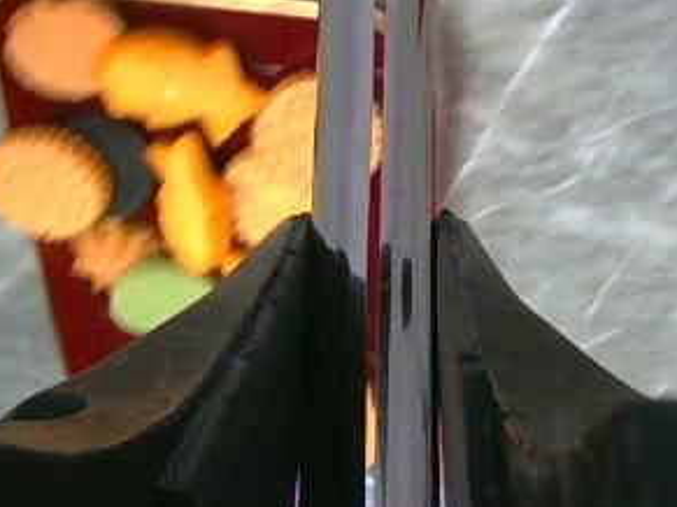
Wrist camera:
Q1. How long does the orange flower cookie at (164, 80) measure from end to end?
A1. I'd put the orange flower cookie at (164, 80) at 5.8 cm.

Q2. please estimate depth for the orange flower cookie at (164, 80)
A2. The camera is 32.2 cm from the orange flower cookie at (164, 80).

